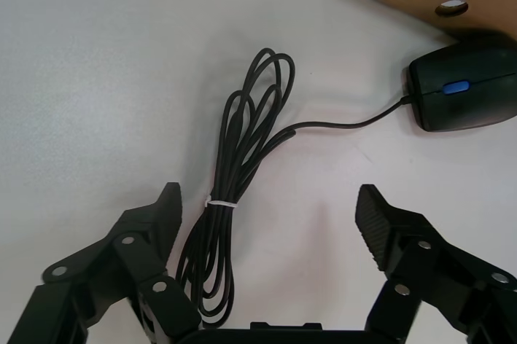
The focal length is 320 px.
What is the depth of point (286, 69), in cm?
18.3
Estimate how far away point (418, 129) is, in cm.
20.9
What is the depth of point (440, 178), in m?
0.209
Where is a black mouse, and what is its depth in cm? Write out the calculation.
Position in the image: (469, 83)
Opposite edges: (463, 42), (482, 125)
Size in the image = √((482 - 463)² + (125 - 42)²) = 85 px
True size ≈ 5.6 cm
Depth = focal length · true size / size in the image = 320 · 5.6 / 85 = 21.1 cm
